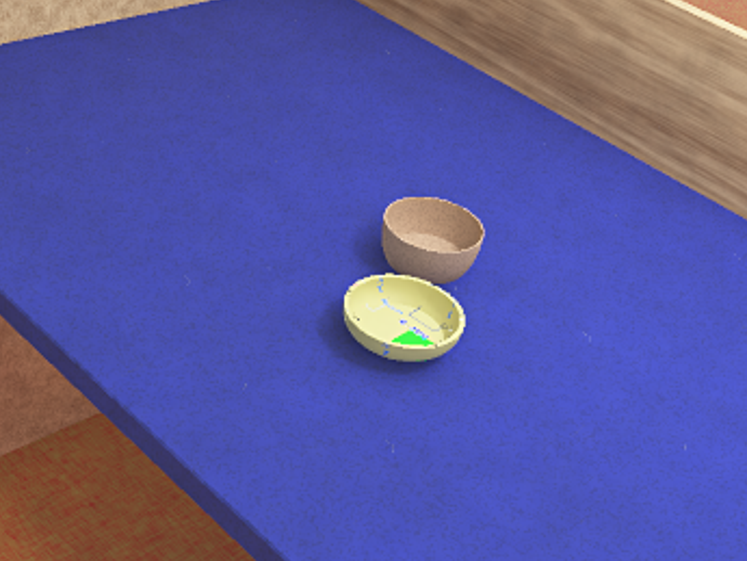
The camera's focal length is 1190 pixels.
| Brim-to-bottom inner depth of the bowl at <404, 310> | 2 cm |
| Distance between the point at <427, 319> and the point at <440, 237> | 15 cm |
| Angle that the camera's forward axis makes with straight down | 56 degrees |
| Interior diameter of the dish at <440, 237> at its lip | 10 cm |
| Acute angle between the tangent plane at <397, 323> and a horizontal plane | 0 degrees |
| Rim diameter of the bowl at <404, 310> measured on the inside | 10 cm |
